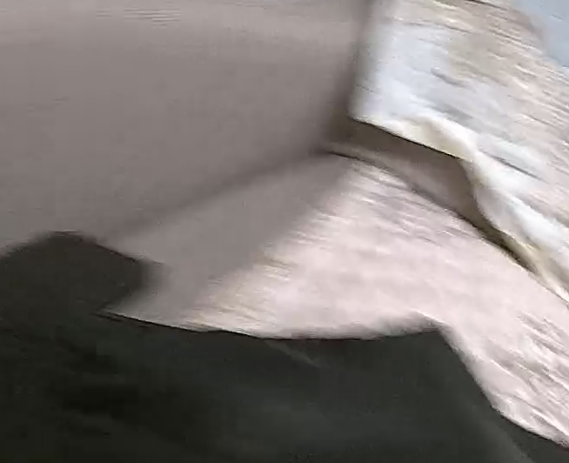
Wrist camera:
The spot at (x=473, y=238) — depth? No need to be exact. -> 49 cm
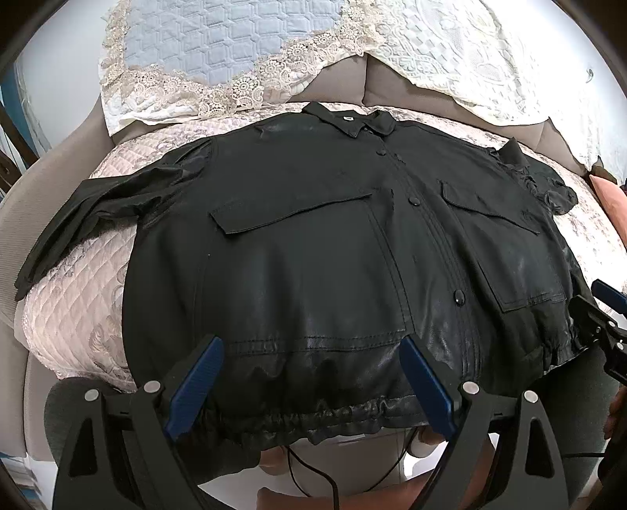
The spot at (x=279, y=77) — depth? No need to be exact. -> 41 cm
